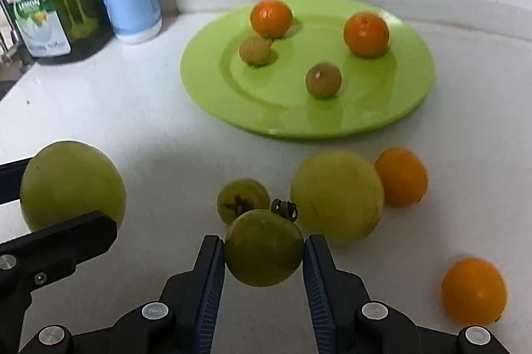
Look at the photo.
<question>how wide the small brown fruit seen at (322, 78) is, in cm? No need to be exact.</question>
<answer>Best guess: 3 centimetres.</answer>
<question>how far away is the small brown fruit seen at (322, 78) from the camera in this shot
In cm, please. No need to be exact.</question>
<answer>The depth is 25 centimetres.</answer>
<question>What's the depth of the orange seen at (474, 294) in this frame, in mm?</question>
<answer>Approximately 136 millimetres.</answer>
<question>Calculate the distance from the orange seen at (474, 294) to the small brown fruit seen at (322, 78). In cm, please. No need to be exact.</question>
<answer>Roughly 18 centimetres in a straight line.</answer>
